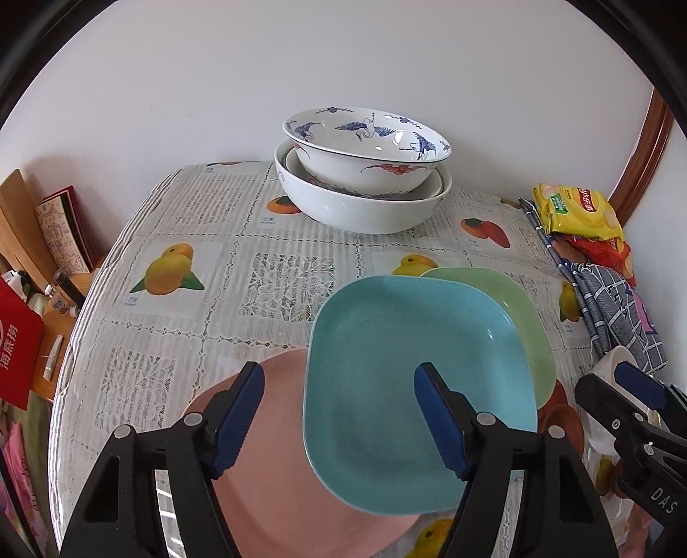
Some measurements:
distance from camera to the big white bowl at [364, 205], in centimetres? -> 20.9
Give the pixel coordinates of a pink round plate. -> [265, 472]
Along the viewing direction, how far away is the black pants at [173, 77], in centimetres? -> no black pants visible
What's the distance between the point at [166, 348] and the point at [466, 150], in centimetres? -> 48.1
The crane-painted porcelain bowl at [364, 146] vs the point at [447, 493], which is nearer the lens? -> point at [447, 493]
Give the pixel coordinates of a fruit-print tablecloth. -> [171, 223]
